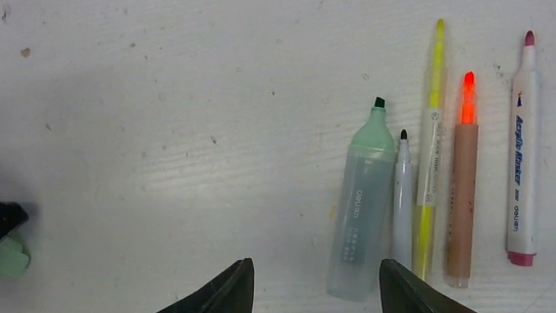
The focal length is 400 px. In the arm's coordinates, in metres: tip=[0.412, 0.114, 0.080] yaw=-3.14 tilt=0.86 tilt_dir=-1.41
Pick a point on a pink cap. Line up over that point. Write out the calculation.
Pink cap: at (520, 259)
Going straight down, the gripper lands at: (338, 234)
Offset right in the image ≈ 0.090 m
Offset up in the image ≈ -0.009 m
Image right, in the arm's axes = (cos(yaw), sin(yaw)) = (cos(-3.14), sin(-3.14)) = (-1.000, -0.002)
Image up, in the arm's axes = (-sin(yaw), cos(yaw)) = (0.002, -1.000)
Move = offset right × image right + offset up × image up = 0.090 × (-1.000, -0.002) + (-0.009) × (0.002, -1.000) = (-0.090, 0.009) m
New position = tip + move = (0.412, 0.114) + (-0.090, 0.009) = (0.322, 0.123) m
Length of the move = √((-0.090)² + 0.009²) = 0.090 m
Lined up before the move (within 0.02 m)? 0.090 ≥ 0.02, so no
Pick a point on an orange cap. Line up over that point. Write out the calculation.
Orange cap: at (468, 110)
Going straight down, the gripper lands at: (338, 234)
Offset right in the image ≈ 0.064 m
Offset up in the image ≈ 0.062 m
Image right, in the arm's axes = (cos(yaw), sin(yaw)) = (cos(-3.14), sin(-3.14)) = (-1.000, -0.002)
Image up, in the arm's axes = (-sin(yaw), cos(yaw)) = (0.002, -1.000)
Move = offset right × image right + offset up × image up = 0.064 × (-1.000, -0.002) + 0.062 × (0.002, -1.000) = (-0.064, -0.062) m
New position = tip + move = (0.412, 0.114) + (-0.064, -0.062) = (0.348, 0.052) m
Length of the move = √((-0.064)² + (-0.062)²) = 0.089 m
Lined up before the move (within 0.02 m)? 0.089 ≥ 0.02, so no
